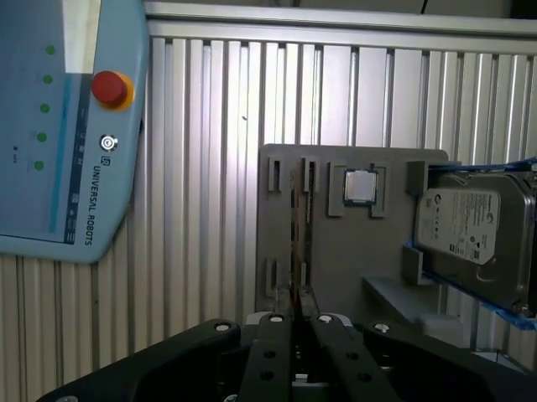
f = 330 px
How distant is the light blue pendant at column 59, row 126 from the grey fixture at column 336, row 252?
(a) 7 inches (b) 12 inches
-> (b)
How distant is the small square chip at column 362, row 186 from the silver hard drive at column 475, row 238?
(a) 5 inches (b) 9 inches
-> (a)
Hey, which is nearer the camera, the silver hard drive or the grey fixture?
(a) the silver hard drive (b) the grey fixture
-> (a)
